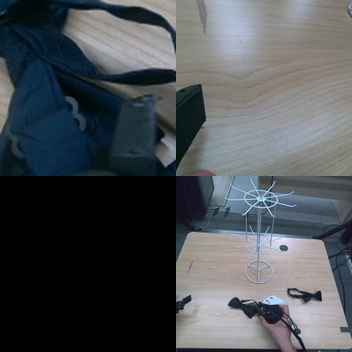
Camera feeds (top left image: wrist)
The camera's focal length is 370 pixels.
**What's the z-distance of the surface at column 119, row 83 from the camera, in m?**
0.12 m

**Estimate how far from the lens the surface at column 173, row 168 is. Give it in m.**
0.09 m

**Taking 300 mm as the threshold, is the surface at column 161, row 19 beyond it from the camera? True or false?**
false

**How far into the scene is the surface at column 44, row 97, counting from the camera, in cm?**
10 cm

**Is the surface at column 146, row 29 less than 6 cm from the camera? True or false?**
false

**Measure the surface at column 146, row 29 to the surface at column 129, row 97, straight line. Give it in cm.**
4 cm

